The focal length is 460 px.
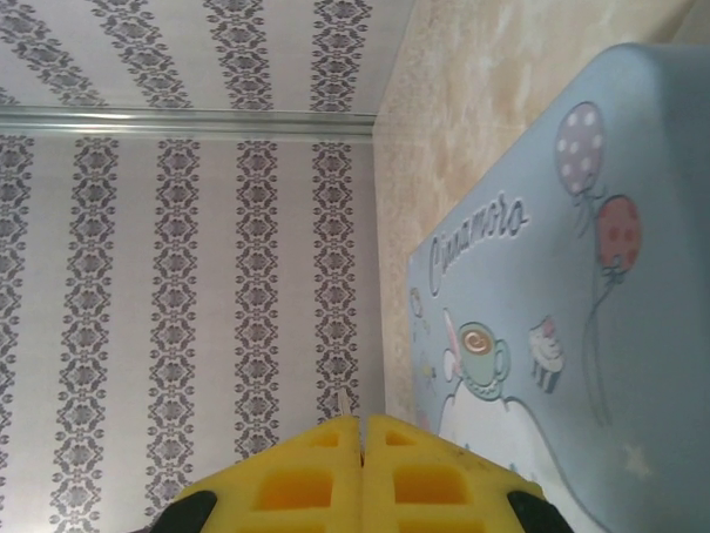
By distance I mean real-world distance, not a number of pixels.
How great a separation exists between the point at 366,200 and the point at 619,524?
766 mm

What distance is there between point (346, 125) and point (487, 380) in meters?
0.755

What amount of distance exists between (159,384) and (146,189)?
12.91 inches

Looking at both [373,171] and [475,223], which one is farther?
[373,171]

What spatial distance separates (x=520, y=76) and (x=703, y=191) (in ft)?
0.742

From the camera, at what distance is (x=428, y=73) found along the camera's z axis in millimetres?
450

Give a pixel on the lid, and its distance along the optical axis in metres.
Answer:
[573,332], 0.090 metres

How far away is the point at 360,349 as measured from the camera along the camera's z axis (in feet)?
2.562

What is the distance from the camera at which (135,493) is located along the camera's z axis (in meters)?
0.710

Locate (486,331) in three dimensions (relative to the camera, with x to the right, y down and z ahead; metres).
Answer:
(0.038, 0.019, 0.132)

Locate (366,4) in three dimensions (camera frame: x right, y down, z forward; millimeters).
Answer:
(14, -320, 558)

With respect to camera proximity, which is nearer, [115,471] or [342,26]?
[342,26]

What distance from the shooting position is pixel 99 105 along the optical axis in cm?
76.6

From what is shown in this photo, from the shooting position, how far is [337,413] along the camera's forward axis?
765mm

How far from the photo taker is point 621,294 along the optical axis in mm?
77

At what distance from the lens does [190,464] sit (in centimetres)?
72.6

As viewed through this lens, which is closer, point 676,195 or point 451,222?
point 676,195

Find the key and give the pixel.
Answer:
(344, 403)

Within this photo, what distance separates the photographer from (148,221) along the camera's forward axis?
784 mm
